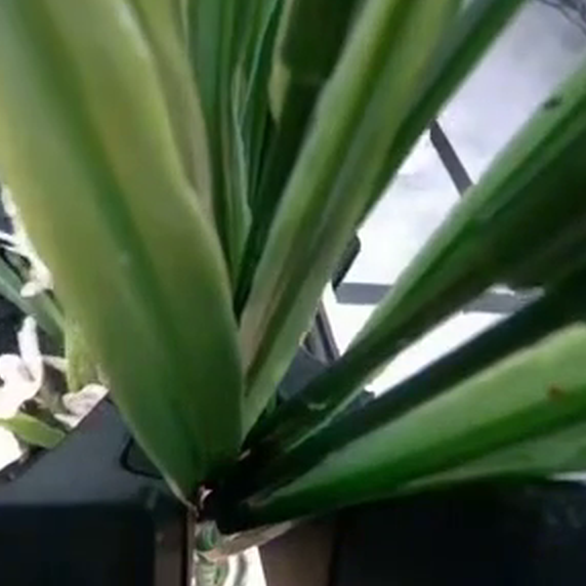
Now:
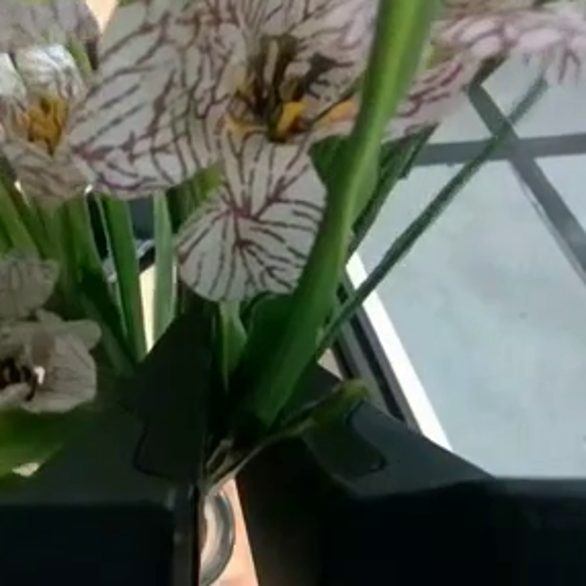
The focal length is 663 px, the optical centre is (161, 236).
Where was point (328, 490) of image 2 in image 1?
on the gripper
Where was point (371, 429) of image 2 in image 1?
on the gripper
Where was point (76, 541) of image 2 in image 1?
on the gripper
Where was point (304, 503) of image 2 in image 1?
on the gripper
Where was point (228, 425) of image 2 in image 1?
on the gripper
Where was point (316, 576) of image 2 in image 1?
on the gripper
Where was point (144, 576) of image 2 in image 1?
on the gripper
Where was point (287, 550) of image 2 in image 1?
on the gripper
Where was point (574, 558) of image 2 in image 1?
on the gripper
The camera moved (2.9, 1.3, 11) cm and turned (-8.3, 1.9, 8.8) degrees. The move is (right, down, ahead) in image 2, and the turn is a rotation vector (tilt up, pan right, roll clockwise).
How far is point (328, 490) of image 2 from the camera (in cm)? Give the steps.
Same point in image 1: it moves with the camera, so can't triangulate
Estimated depth ≈ 5.8 cm
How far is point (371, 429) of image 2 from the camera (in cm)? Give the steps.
Same point in image 1: it moves with the camera, so can't triangulate
Estimated depth ≈ 6.7 cm
